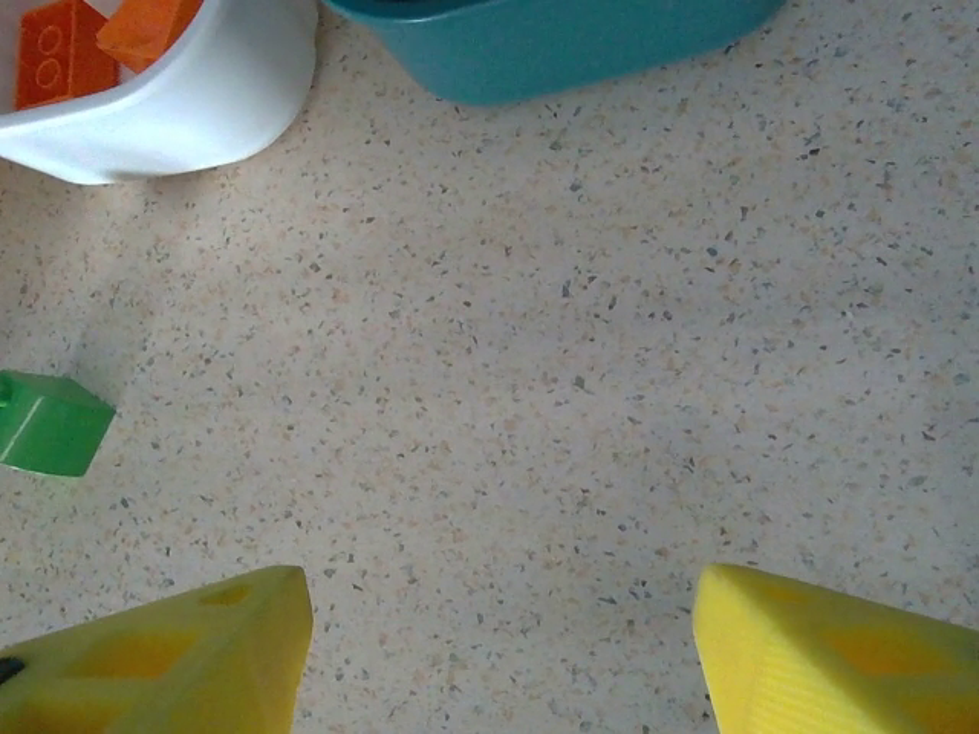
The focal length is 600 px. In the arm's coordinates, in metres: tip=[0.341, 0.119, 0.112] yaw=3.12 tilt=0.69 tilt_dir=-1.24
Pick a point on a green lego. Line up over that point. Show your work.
Green lego: pixel (54, 424)
Going straight down, the gripper lands at: (587, 540)
Error right in the image: about -0.203 m
Error up in the image: about 0.041 m
Image right, in the arm's axes = (cos(yaw), sin(yaw)) = (cos(3.12), sin(3.12)) = (-1.000, 0.022)
Image up, in the arm's axes = (-sin(yaw), cos(yaw)) = (-0.022, -1.000)
Move = error right * image right + error up * image up = -0.203 * (-1.000, 0.022) + 0.041 * (-0.022, -1.000) = (0.202, -0.045) m
New position = tip + move = (0.341, 0.119) + (0.202, -0.045) = (0.543, 0.074) m
Distance to move = sqrt(0.202^2 + (-0.045)^2) = 0.207 m
Lined up before moving (within 0.02 m)? 0.207 >= 0.02, so no
